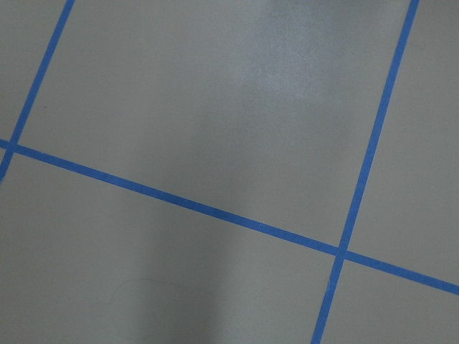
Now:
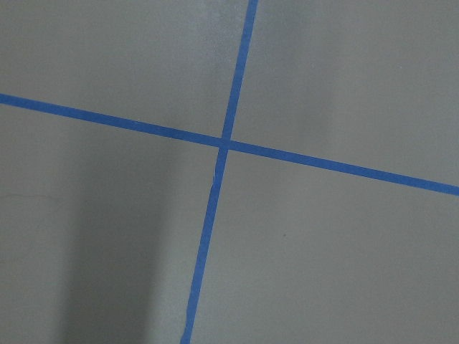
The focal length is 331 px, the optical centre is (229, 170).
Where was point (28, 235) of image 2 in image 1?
[153, 318]
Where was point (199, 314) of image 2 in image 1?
out of view
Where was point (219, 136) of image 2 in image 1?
[337, 245]
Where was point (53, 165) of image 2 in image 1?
[183, 256]
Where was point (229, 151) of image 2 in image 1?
[345, 261]
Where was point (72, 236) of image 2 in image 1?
[192, 324]
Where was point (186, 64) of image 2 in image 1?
[311, 174]
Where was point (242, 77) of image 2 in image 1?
[363, 191]
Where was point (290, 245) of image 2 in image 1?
out of view
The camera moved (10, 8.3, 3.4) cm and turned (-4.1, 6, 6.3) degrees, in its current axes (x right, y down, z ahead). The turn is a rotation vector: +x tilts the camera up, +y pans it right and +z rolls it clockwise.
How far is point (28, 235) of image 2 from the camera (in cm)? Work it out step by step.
Match in image 1: (153, 318)
Lens distortion: small
Corrected for the turn = (153, 318) rotated by (4.1, -6, -6.3) degrees = (134, 303)
Disparity in x = 134 - 28 = 106 px
Pixels from centre = 134 - 229 = -95 px
Depth = (focal length · move right - pixels from centre · move ahead) / disparity = (331 · 10 - (-95) · 3.4) / 106 = (3310 - (-323)) / 106 = 3633 / 106 = 34.3 cm
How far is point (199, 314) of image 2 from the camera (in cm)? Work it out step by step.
Match in image 1: out of view, so can't triangulate
Depth by eye ≈ 35.2 cm
